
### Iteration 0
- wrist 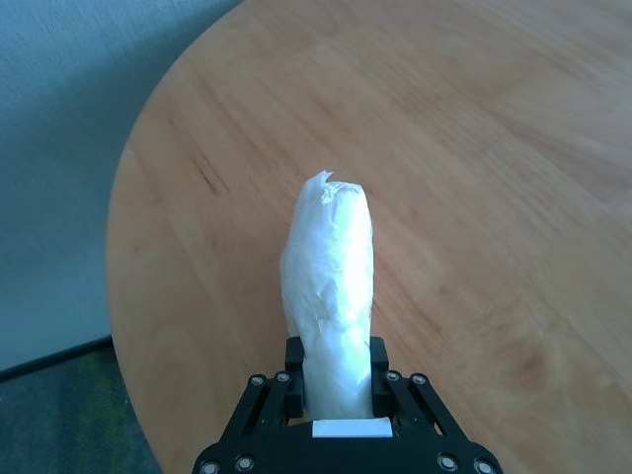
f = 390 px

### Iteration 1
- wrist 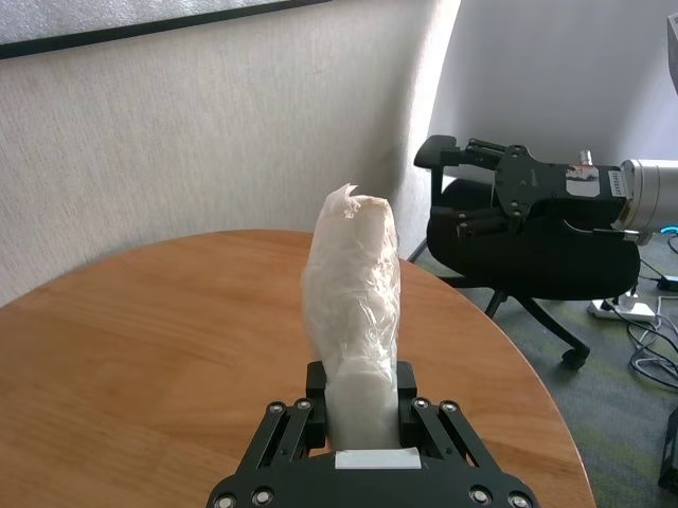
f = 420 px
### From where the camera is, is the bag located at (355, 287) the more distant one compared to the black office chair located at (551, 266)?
no

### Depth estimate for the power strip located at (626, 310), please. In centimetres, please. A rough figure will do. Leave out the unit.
145

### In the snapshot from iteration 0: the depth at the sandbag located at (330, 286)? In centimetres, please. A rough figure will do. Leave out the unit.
17

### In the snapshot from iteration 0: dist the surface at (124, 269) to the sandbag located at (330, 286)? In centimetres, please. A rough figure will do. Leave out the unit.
14

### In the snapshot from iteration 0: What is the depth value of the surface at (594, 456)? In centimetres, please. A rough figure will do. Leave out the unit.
17

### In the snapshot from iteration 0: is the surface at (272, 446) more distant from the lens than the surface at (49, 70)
no

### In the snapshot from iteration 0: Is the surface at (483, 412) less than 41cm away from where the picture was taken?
yes

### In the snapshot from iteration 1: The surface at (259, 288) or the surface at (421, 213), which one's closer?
surface at (259, 288)

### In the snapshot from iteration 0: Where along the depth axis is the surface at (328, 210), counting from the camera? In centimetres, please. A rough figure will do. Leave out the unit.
18

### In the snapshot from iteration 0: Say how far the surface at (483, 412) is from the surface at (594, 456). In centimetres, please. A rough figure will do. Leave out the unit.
5

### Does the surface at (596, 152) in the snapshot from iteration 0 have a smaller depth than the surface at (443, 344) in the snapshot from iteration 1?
yes

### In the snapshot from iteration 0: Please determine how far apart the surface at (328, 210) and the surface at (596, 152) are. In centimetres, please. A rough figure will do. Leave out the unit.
20

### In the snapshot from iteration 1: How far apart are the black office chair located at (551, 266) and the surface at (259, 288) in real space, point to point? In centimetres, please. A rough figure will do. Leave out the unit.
80

